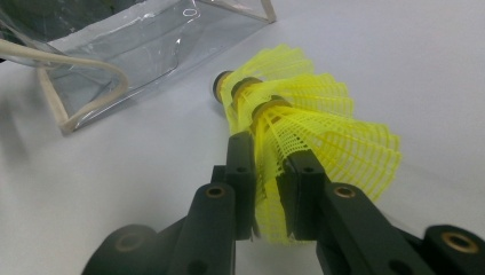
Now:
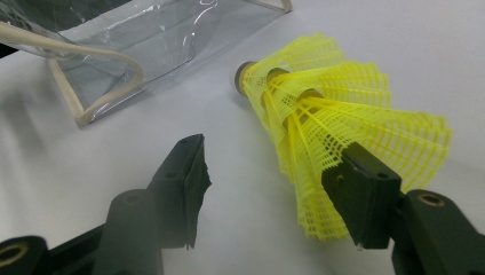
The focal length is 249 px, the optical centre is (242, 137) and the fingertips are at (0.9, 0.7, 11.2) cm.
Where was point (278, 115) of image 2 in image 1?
[243, 124]
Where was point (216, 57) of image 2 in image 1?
[199, 67]
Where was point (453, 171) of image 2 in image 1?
[414, 176]
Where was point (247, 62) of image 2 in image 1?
[225, 71]
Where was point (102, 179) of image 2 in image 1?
[83, 186]
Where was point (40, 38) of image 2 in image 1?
[26, 49]
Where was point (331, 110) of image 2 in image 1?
[287, 120]
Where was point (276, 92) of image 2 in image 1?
[244, 102]
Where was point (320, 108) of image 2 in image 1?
[281, 117]
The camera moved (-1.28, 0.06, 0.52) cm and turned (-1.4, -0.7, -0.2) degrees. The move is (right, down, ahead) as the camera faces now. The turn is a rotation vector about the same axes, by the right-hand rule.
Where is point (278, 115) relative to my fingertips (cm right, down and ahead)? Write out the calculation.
Match in image 1: (243, 124)
Lens distortion: small
Without the rotation = (243, 124) rotated by (1.4, 0.7, 0.2) degrees = (246, 118)
Disparity in x = 246 − 278 = -32 px
Pixels from centre = 246 − 242 = 4 px
Depth = (focal length × move right − pixels from centre × move ahead) ÷ disparity = (249 × (-1.28) − 4 × 0.52) ÷ (-32) = (-318.72 − 2.08) ÷ (-32) = -320.8 ÷ (-32) = 10.0 cm
Right of the camera = (x − centre x) × depth ÷ focal length = (278 − 242) × 10.0 ÷ 249 = 1.4 cm
Down from the camera = (y − centre y) × depth ÷ focal length = (115 − 137) × 10.0 ÷ 249 = -0.9 cm
From the fingertips = (right, down, depth) − fingertips = (1.4, -0.9, 10.0) − (0.9, 0.7, 11.2) = (0.5, -1.6, -1.2) cm
Between the fingers? no
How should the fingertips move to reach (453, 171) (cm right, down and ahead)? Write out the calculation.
Match in image 1: (414, 176)
Lens distortion: small
Without the rotation = (414, 176) rotated by (1.4, 0.7, 0.2) degrees = (418, 171)
Disparity in x = 418 − 453 = -35 px
Pixels from centre = 418 − 242 = 176 px
Depth = (focal length × move right − pixels from centre × move ahead) ÷ disparity = (249 × (-1.28) − 176 × 0.52) ÷ (-35) = (-318.72 − 91.52) ÷ (-35) = -410.24 ÷ (-35) = 11.7 cm
Right of the camera = (x − centre x) × depth ÷ focal length = (453 − 242) × 11.7 ÷ 249 = 9.9 cm
Down from the camera = (y − centre y) × depth ÷ focal length = (171 − 137) × 11.7 ÷ 249 = 1.6 cm
From the fingertips = (right, down, depth) − fingertips = (9.9, 1.6, 11.7) − (0.9, 0.7, 11.2) = (9.0, 0.9, 0.5) cm
Between the fingers? no
